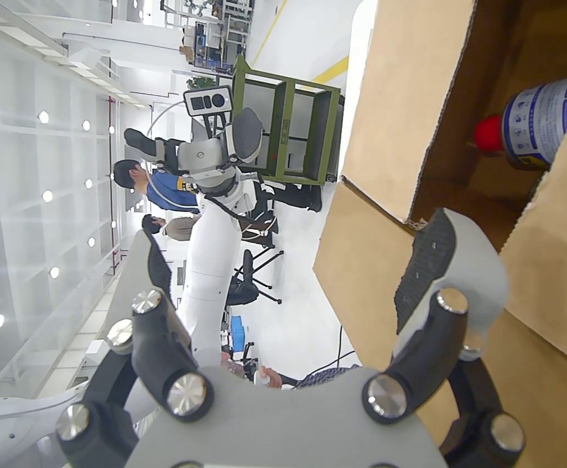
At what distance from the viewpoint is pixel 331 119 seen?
1683mm

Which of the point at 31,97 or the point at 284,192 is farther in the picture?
the point at 31,97

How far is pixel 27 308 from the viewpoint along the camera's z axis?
4.385 metres

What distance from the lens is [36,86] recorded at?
4207 millimetres

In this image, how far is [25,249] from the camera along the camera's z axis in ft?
14.148

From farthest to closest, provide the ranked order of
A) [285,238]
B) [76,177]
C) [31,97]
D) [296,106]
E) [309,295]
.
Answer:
[76,177] → [31,97] → [285,238] → [309,295] → [296,106]

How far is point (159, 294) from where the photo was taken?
8.5 cm

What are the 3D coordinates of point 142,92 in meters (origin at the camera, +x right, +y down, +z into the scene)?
(-3.166, -3.130, 5.662)

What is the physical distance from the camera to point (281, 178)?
1.773m

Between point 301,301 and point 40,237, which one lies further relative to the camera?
point 40,237

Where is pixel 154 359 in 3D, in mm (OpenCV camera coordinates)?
(-33, 31, 69)

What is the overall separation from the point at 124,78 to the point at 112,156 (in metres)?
1.795

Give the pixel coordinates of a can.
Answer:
(540, 124)

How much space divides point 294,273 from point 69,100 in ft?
18.750

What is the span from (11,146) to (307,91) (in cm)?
492.0

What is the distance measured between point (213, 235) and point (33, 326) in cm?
597.2

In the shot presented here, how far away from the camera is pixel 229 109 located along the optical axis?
36.8 centimetres

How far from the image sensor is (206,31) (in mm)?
4520
